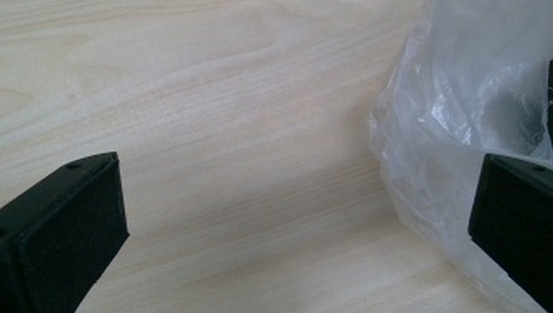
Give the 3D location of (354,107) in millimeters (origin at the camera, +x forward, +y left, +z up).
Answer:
(175, -38, 24)

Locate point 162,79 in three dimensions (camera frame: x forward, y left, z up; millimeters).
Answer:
(167, 54, 36)

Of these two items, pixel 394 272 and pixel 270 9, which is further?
pixel 270 9

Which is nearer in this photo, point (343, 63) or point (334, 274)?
point (334, 274)

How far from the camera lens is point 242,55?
0.175 metres

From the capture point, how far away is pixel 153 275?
14.8 cm

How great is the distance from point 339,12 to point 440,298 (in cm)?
14.7

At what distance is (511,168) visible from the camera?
8.1 cm

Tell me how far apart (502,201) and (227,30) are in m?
0.141

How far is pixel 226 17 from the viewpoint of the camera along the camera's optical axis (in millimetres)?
178

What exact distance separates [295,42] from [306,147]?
5.4cm

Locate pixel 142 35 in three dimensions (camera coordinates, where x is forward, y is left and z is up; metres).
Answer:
(0.171, 0.064, 0.058)

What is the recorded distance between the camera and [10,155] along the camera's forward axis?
15.2 centimetres

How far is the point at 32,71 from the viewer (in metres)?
0.161

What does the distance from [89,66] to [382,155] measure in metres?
0.141

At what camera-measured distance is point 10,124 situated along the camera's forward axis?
155 millimetres

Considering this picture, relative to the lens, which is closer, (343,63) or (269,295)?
(269,295)

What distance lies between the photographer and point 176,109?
16.5 centimetres

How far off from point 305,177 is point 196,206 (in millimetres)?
51

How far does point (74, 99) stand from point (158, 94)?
0.037m

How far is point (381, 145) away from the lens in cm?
16.5
